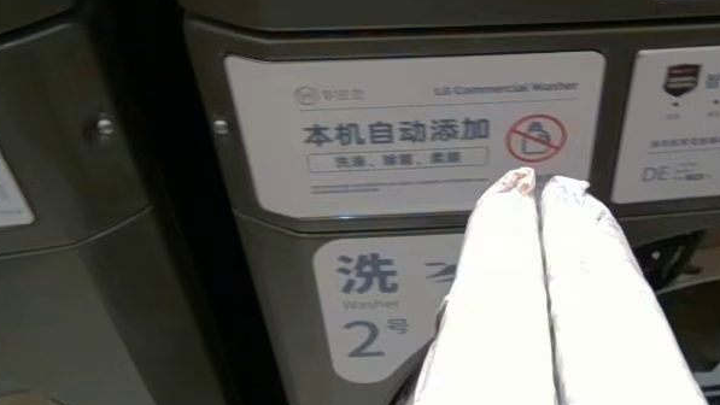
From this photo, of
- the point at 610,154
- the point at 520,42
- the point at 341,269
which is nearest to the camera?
the point at 520,42

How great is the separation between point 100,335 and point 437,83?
11.80 inches

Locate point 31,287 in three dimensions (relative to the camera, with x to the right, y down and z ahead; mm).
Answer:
(-202, 54, 519)

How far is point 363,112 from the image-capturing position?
42.7 cm

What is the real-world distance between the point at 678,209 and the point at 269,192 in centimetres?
25.0

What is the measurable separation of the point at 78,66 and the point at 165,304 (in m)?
0.191

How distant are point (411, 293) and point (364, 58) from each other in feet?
0.590

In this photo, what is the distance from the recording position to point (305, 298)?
0.533 m

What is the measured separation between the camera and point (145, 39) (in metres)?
0.472

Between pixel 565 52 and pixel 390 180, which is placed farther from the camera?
pixel 390 180

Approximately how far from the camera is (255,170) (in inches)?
18.36

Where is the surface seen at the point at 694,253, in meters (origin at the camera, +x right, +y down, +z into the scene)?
(0.226, 0.034, 0.512)

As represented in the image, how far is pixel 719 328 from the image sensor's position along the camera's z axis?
59.0 centimetres

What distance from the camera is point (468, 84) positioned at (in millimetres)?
414

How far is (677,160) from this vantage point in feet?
1.467

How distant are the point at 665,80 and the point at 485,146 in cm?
10.3

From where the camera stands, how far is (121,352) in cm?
57.4

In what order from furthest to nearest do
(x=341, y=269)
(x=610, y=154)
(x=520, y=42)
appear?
(x=341, y=269), (x=610, y=154), (x=520, y=42)

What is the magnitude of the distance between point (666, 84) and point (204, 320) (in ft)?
1.231

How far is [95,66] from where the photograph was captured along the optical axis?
0.448 meters

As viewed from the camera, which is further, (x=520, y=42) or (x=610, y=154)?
(x=610, y=154)

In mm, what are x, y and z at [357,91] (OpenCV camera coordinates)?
(0, -57, 419)
